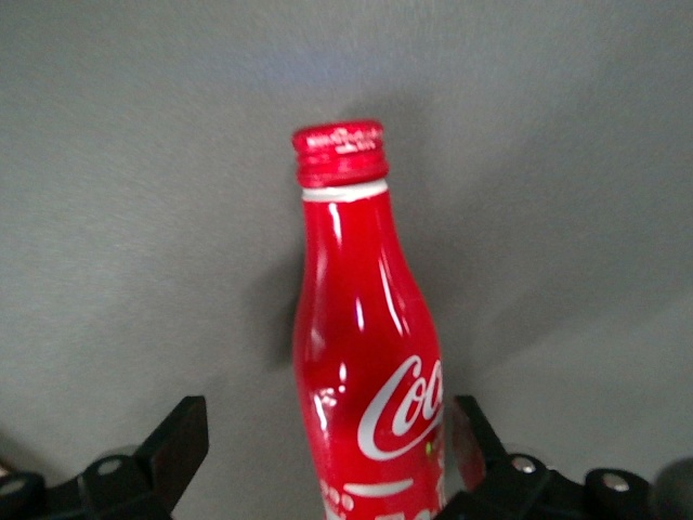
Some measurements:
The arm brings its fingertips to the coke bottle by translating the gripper 0.014 metres right, 0.029 metres up and 0.025 metres back.
